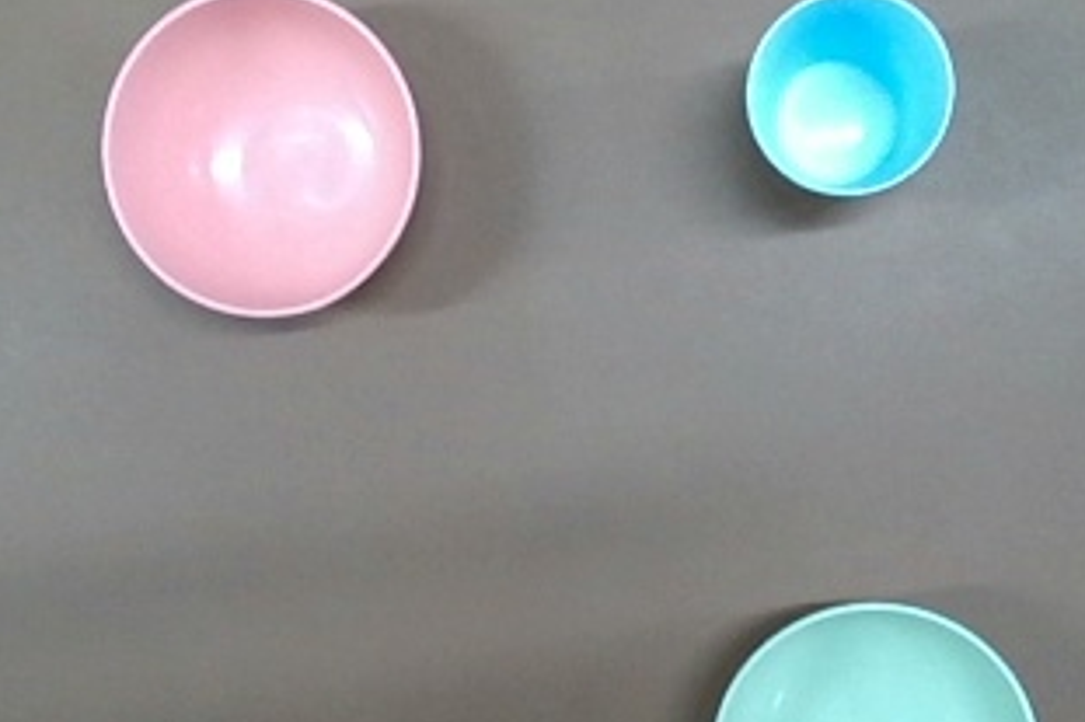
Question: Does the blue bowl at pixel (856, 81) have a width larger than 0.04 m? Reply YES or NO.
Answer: YES

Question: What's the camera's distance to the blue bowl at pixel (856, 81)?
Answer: 0.570 m

